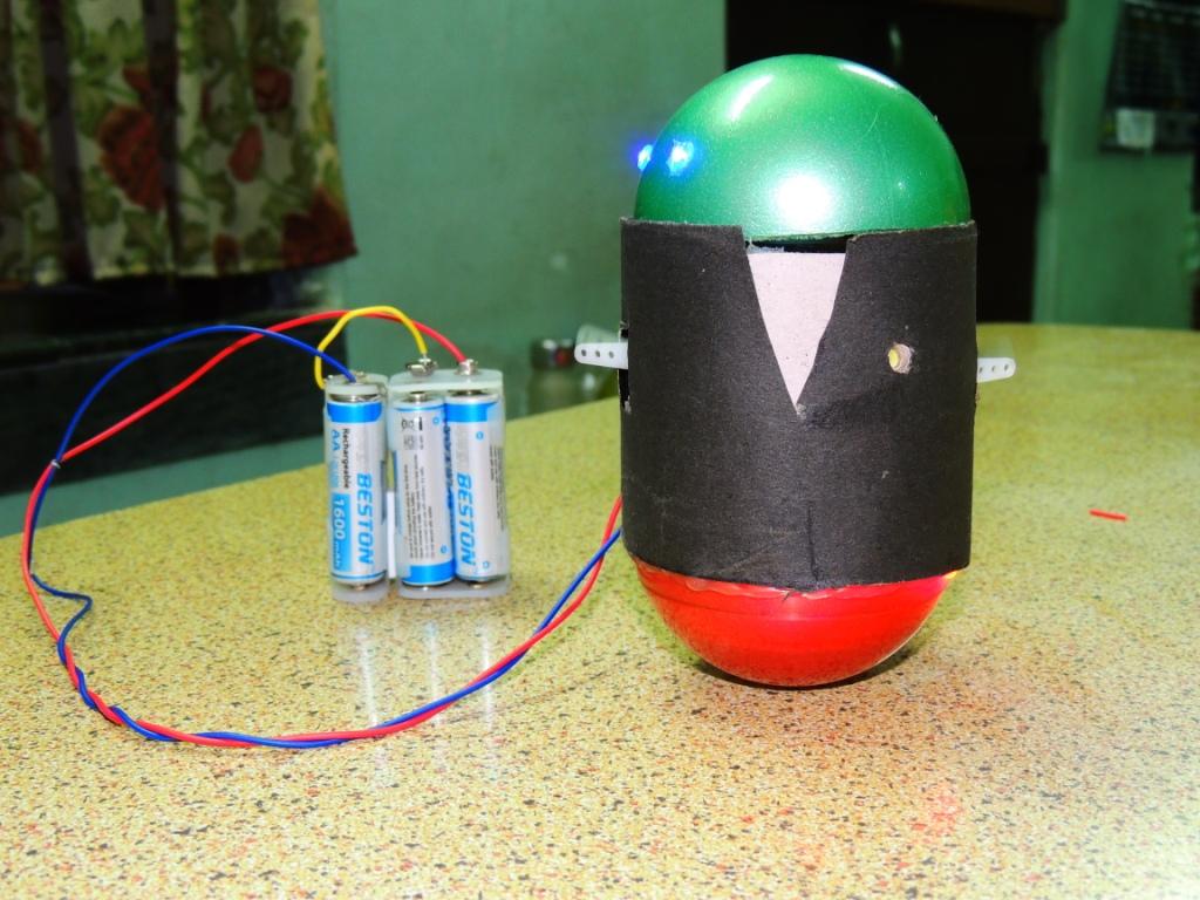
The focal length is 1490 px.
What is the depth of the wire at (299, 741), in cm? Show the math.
Opposite edges: (22, 533), (621, 533)
Physical size ≈ 14.2 cm
Apparent size = 621 − 22 = 599 px
Depth = focal length × physical size / apparent size = 1490 × 14.2 / 599 = 35.3 cm
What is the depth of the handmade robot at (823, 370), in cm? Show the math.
Opposite edges: (795, 56), (795, 689)
Physical size ≈ 13.8 cm
Apparent size = 689 − 56 = 633 px
Depth = focal length × physical size / apparent size = 1490 × 13.8 / 633 = 32.5 cm
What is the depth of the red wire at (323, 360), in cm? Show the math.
Opposite edges: (22, 528), (620, 528)
Physical size ≈ 14.2 cm
Apparent size = 620 − 22 = 598 px
Depth = focal length × physical size / apparent size = 1490 × 14.2 / 598 = 35.4 cm
